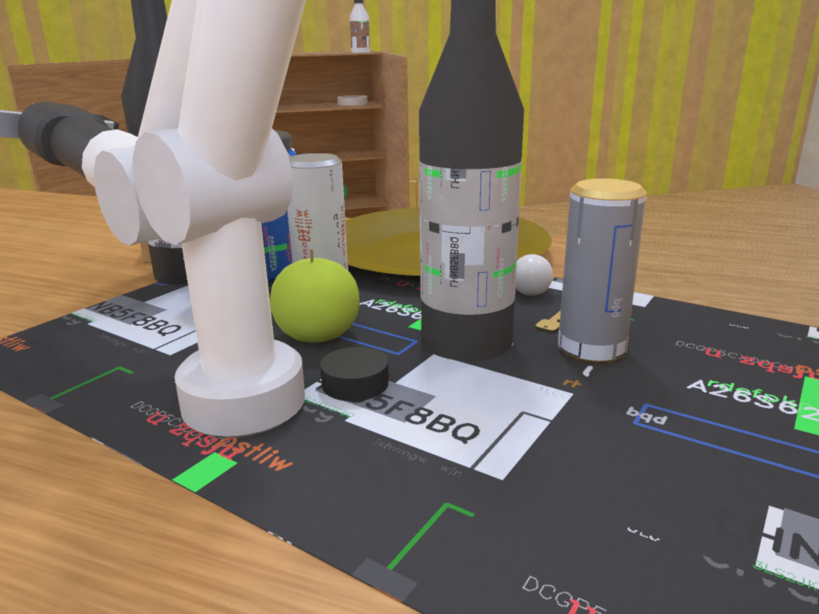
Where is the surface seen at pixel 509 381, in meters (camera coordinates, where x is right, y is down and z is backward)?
(0.074, 0.055, -0.478)

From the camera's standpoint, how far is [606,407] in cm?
44.3

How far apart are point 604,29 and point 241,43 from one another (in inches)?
137.03

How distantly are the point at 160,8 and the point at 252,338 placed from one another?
0.375 m

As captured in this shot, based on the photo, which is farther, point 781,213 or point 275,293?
point 781,213

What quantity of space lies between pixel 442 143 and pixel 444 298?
4.56 inches

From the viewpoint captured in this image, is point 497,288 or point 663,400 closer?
point 663,400

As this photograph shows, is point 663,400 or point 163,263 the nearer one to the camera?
point 663,400

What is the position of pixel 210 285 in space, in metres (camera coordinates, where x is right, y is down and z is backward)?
(-0.120, -0.013, -0.391)

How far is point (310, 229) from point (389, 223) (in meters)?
0.252

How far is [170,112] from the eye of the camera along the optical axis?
37.0 cm

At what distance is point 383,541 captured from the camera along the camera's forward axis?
330mm

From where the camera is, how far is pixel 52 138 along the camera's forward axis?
0.506 meters

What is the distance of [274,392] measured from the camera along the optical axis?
1.356 feet

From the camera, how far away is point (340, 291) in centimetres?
51.3

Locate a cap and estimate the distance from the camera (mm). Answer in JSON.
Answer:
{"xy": [354, 373], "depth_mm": 454}

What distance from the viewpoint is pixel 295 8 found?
30.6 centimetres

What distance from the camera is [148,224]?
0.425 meters
